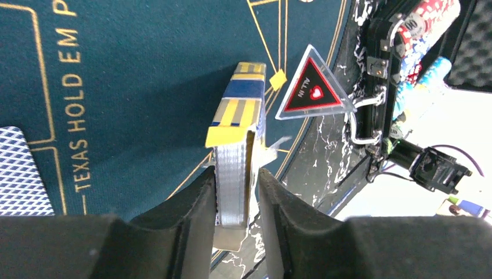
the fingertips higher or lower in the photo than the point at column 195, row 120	lower
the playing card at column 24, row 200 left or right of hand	left
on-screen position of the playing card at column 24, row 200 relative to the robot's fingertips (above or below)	below
